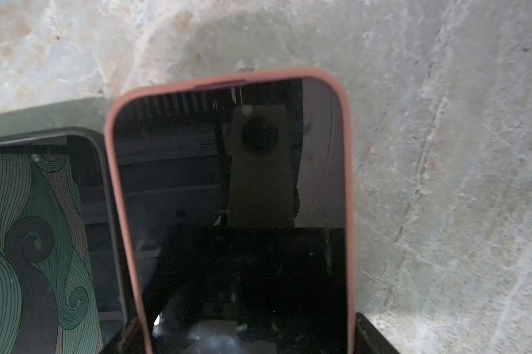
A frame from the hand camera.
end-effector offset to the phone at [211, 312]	Left 0.4 inches, up 0.6 inches, back 0.2 inches
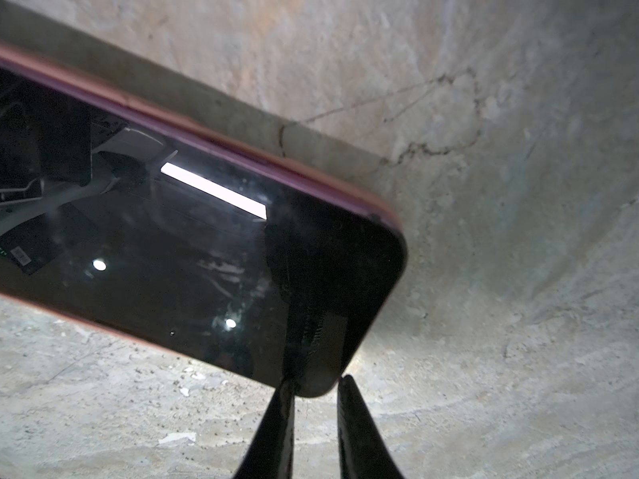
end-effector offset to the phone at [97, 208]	Left 2.2 inches, up 2.4 inches, forward 0.3 inches
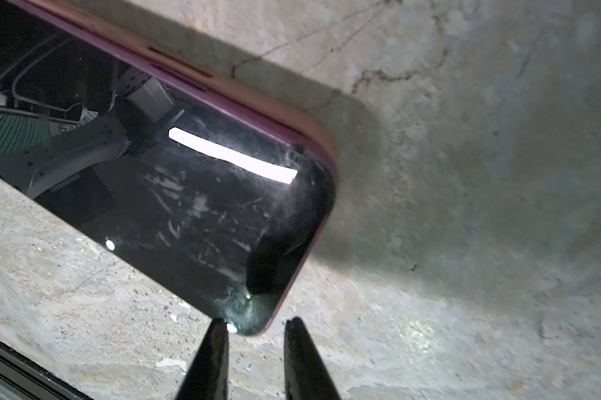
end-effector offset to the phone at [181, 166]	Left 0.8 inches, up 1.7 inches, forward 0.8 inches
